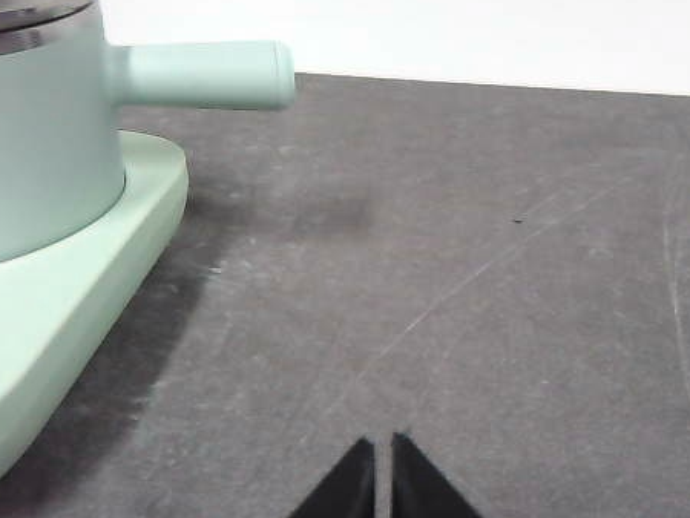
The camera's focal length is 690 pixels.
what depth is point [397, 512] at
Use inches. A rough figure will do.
Seen from the camera, point [397, 512] lies at a depth of 4 inches.
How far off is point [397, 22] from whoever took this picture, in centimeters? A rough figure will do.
Seen from the camera, point [397, 22] lies at a depth of 68 centimeters.
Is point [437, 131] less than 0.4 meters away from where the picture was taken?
No
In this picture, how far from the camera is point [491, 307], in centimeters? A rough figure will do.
Looking through the camera, point [491, 307] is about 37 centimeters away.
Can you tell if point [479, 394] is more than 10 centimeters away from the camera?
Yes
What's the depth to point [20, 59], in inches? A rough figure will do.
The depth of point [20, 59] is 10 inches.
